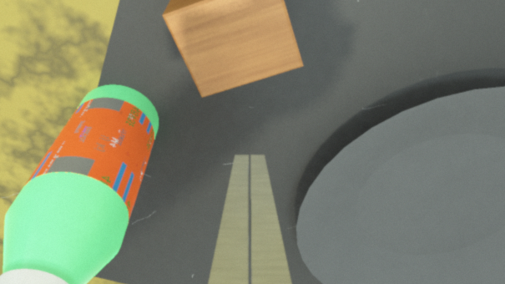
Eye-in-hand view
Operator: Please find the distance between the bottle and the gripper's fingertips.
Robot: I'd put it at 8.8 centimeters.
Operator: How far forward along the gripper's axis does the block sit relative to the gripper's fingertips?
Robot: Approximately 7.0 centimeters.
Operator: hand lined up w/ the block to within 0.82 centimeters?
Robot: no
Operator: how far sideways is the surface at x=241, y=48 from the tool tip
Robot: 0.4 centimeters left, more or less.
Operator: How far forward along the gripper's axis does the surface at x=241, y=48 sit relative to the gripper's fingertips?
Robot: Roughly 6.9 centimeters.
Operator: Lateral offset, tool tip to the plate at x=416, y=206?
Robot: Roughly 13.0 centimeters right for the plate.
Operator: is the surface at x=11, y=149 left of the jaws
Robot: yes
